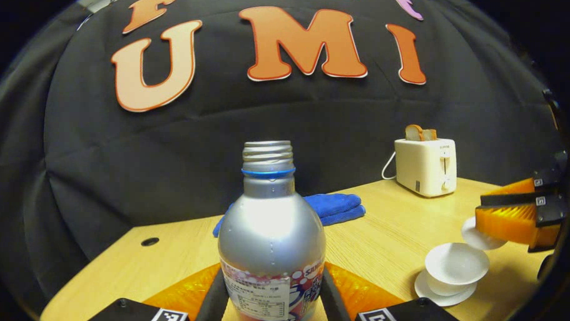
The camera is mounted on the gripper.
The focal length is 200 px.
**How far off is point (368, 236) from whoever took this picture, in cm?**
30.3

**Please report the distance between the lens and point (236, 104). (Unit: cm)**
45.4

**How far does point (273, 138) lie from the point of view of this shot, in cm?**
49.5

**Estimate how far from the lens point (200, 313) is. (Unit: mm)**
64

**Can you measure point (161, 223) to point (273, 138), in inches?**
16.8

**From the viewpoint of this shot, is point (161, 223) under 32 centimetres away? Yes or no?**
no

